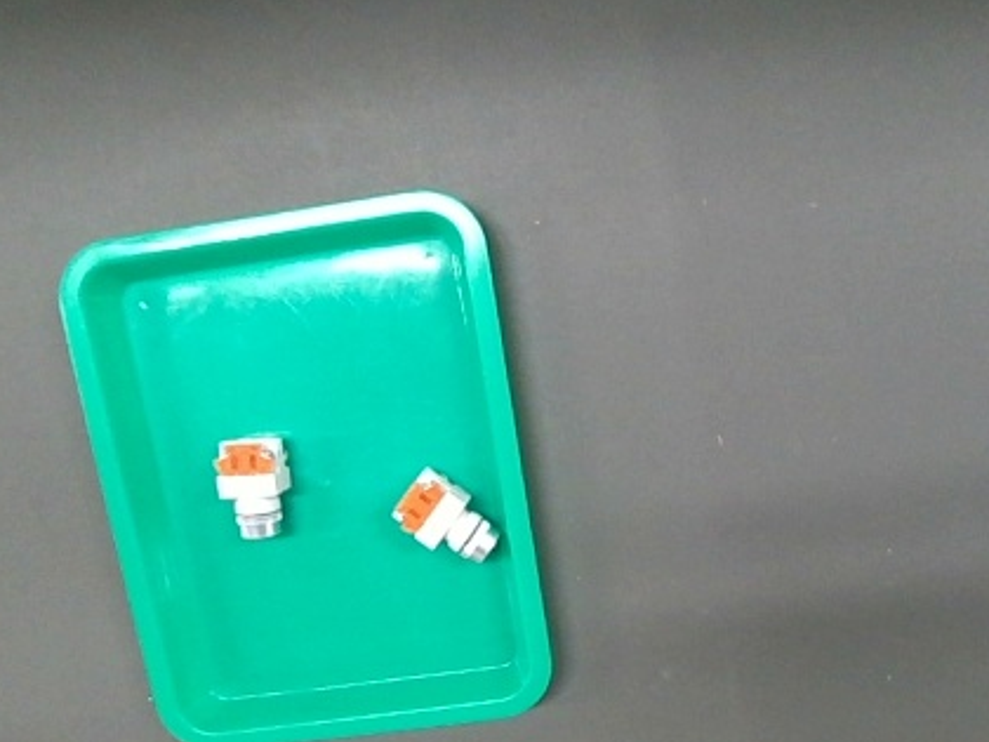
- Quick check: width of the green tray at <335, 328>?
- 26.2 cm
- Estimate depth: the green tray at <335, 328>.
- 57.4 cm
